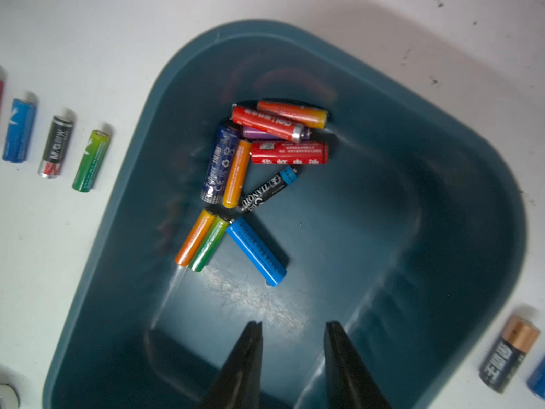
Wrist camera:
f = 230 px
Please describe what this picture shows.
The picture shows a dark teal plastic bin holding a cluster of colorful cylindrical batteries, with more batteries on the white surface around it and two dark gripper fingers at the lower edge.
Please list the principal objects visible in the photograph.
Batteries, a bin, gripper fingers
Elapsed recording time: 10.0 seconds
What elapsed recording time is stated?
The stated elapsed recording time is 10.0 seconds.
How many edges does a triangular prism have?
A triangular prism has nine edges.
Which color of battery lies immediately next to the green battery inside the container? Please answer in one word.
Orange
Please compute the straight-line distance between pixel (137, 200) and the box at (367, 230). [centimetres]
13.5cm.
